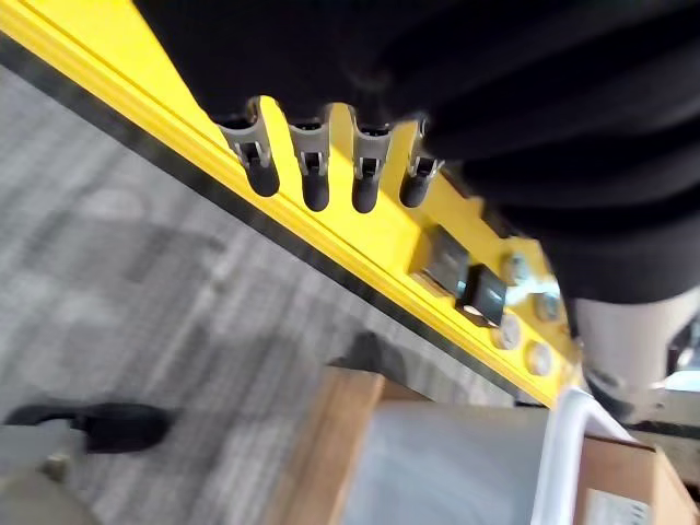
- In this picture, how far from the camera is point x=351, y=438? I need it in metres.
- 0.542 metres.
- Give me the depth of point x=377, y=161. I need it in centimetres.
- 15.6 centimetres.
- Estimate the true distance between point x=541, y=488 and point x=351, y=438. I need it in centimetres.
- 29.6 centimetres.
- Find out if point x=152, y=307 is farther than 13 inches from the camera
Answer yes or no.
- Yes.
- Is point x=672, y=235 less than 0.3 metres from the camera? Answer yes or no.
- Yes.
